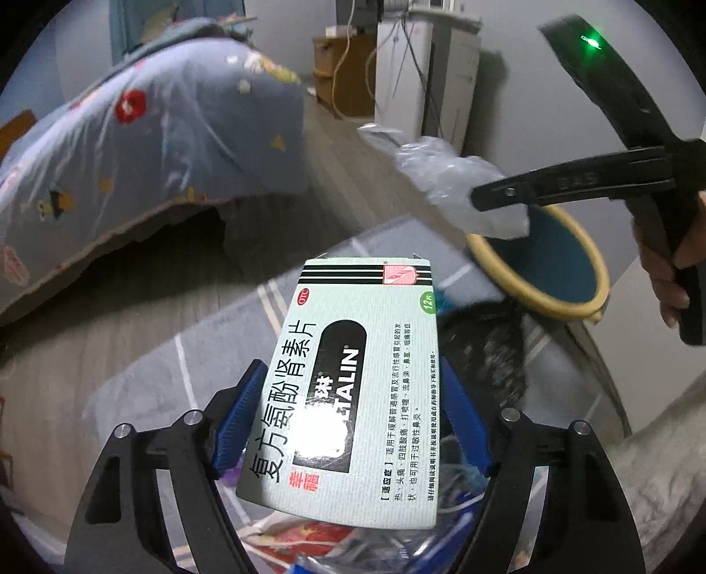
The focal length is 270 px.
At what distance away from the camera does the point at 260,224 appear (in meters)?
0.631

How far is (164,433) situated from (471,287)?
31.7cm

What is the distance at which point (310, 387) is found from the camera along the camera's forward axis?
99 millimetres

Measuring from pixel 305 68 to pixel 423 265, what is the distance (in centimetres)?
314.1

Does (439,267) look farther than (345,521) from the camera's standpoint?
Yes

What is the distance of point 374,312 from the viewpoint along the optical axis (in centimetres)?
12.1

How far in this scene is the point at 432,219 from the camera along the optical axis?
2.438 ft

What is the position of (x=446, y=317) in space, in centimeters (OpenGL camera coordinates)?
(8.0, -2.2, -22.5)

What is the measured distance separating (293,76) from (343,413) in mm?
557

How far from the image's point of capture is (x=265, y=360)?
256 mm

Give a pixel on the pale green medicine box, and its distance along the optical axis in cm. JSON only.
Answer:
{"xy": [353, 389], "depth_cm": 9.7}

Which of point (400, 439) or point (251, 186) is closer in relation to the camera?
point (400, 439)

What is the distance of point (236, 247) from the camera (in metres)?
0.623

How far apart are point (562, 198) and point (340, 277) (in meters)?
0.121

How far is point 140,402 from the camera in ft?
0.698

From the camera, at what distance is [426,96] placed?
69.5 cm

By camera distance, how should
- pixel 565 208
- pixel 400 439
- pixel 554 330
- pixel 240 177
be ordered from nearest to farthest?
pixel 400 439 < pixel 554 330 < pixel 240 177 < pixel 565 208

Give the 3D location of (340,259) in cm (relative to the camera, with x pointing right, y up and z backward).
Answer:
(-0.7, 1.7, -14.6)
